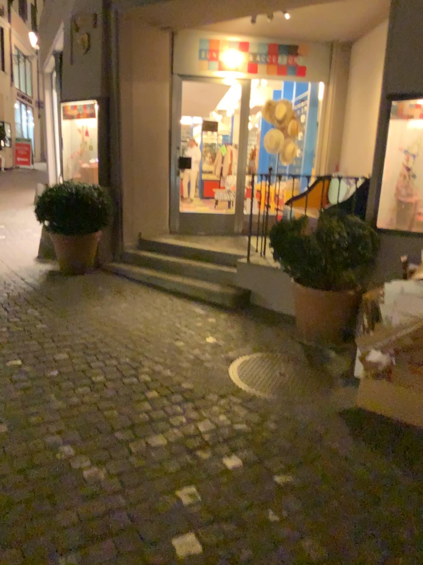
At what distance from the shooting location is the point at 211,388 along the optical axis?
291cm

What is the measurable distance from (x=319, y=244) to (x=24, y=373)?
92.3 inches

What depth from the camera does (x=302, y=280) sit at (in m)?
3.72

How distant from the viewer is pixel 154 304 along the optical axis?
439 centimetres

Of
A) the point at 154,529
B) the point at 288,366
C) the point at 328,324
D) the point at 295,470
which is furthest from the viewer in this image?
the point at 328,324

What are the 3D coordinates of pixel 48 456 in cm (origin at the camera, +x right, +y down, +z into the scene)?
(-74, 82, 213)

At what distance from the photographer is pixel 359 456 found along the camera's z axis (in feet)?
7.60

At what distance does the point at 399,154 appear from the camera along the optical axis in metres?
3.57

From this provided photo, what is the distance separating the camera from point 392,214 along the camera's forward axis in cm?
364

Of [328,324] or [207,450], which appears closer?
[207,450]

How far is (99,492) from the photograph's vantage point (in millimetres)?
1937

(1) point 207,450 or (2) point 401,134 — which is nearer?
(1) point 207,450

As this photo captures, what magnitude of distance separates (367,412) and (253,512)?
1.12 meters

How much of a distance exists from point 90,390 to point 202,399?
0.67 metres

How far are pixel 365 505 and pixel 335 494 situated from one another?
13 centimetres

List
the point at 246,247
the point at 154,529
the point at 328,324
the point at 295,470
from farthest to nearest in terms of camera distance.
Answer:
1. the point at 246,247
2. the point at 328,324
3. the point at 295,470
4. the point at 154,529

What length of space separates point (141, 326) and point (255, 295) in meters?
1.24

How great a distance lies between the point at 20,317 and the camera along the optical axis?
12.3ft

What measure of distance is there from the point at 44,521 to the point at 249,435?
1.07m

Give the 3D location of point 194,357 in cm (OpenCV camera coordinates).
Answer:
(-12, 59, 336)

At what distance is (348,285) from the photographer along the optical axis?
11.9ft

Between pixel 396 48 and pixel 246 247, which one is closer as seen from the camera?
pixel 396 48

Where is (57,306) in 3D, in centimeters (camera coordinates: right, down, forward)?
(-132, 26, 402)
